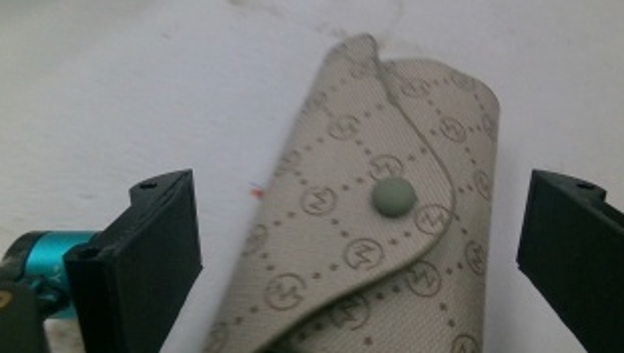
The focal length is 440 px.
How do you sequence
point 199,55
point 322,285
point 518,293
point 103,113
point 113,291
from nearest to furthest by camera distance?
point 113,291 < point 322,285 < point 518,293 < point 103,113 < point 199,55

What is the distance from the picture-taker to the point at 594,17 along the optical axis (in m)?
0.218

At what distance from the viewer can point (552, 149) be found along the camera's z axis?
161 millimetres

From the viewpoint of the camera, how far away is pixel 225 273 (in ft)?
0.409

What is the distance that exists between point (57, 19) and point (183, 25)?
0.177ft

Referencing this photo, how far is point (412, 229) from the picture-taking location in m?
0.099

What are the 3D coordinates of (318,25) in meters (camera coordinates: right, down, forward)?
(0.003, -0.068, 0.199)

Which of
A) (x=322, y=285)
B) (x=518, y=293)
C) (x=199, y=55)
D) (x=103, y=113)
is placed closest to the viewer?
(x=322, y=285)

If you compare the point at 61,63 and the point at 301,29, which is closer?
the point at 61,63

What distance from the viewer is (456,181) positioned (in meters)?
0.117

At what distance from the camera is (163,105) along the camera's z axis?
164 millimetres

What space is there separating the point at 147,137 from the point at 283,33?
0.078 metres

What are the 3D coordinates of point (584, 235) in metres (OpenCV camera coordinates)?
(0.051, 0.011, 0.080)

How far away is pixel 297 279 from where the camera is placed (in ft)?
0.306

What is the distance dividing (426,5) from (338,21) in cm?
4.8

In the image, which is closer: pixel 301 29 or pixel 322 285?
pixel 322 285

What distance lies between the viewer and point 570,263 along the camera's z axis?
0.083 m

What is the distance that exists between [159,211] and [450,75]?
0.104m

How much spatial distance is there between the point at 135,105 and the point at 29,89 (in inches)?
1.62

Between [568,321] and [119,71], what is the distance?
17.0cm

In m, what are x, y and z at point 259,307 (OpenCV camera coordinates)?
(-0.011, 0.028, 0.091)

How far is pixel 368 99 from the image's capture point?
125mm

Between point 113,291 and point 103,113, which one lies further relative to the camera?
point 103,113
